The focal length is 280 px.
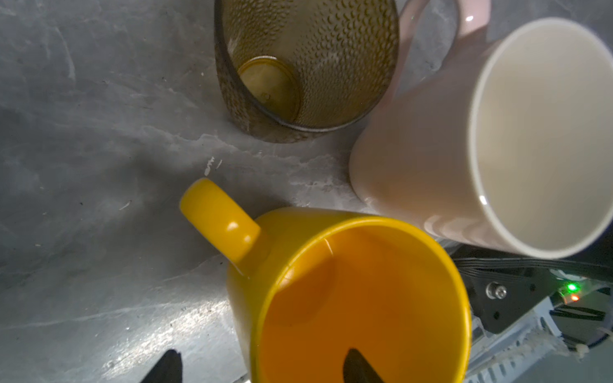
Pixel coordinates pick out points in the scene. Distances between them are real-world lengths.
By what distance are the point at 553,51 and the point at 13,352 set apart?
28.8cm

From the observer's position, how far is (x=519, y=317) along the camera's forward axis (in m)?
0.236

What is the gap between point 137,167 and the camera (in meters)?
0.150

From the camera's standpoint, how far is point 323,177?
0.193 metres

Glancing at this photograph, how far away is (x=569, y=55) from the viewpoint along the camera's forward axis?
129mm

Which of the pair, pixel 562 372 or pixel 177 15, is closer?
pixel 177 15

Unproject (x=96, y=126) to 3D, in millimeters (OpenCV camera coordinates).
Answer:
(-119, -34, 142)

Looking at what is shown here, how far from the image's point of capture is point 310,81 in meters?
0.174

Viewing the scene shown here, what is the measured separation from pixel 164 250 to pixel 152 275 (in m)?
0.015

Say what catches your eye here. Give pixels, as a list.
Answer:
- yellow mug [354, 284]

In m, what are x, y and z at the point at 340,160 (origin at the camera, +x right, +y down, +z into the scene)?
(0.021, -0.019, 0.198)

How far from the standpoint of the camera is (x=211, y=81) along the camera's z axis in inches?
6.55

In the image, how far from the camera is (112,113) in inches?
5.74

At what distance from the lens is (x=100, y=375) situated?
0.140 m

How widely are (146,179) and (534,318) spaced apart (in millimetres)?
319

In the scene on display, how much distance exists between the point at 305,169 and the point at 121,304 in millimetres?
137

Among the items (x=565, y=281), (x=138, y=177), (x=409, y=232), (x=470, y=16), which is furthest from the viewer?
(x=565, y=281)

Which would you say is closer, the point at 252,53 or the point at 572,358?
the point at 252,53
